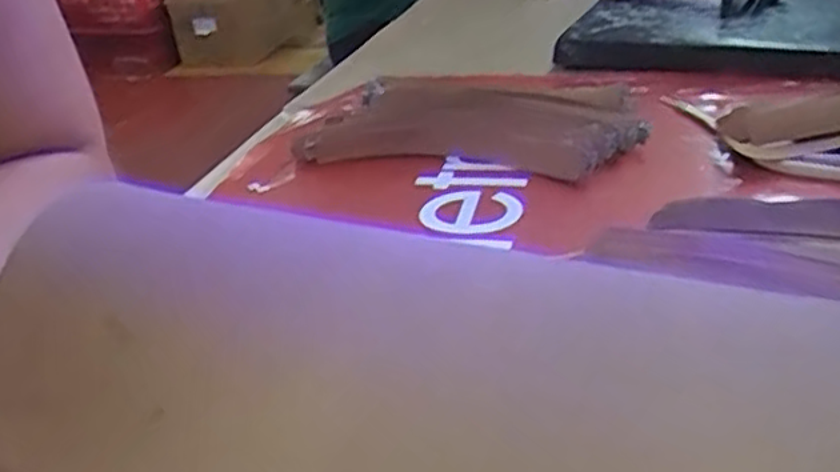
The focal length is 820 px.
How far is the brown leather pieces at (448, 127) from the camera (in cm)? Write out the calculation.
Edge pixels: (307, 131), (643, 143)
Physical span ≈ 22.3 cm
Apparent span = √((643 − 307)² + (143 − 131)²) = 336 px
Distance = focal length × physical span ÷ apparent span = 820 × 22.3 ÷ 336 = 54.4 cm
